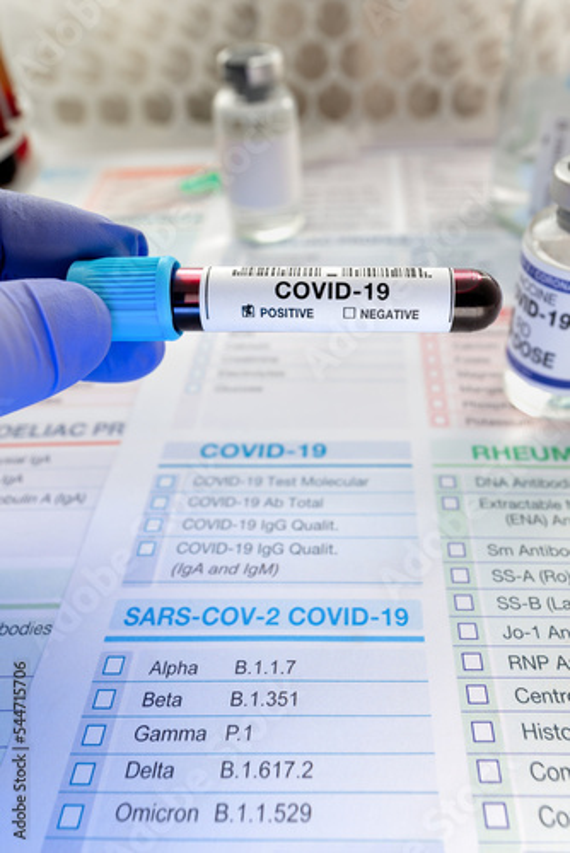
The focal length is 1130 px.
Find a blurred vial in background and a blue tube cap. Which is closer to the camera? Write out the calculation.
Blurred vial in background: at (258, 144), depth ≈ 28.8 cm
Blue tube cap: at (132, 294), depth ≈ 21.5 cm
Comparison: 21.5 < 28.8
Closer: blue tube cap
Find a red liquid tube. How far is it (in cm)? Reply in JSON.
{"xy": [289, 297], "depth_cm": 21.0}
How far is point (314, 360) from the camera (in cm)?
26.4
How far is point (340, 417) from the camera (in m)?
0.25
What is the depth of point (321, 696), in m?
0.19
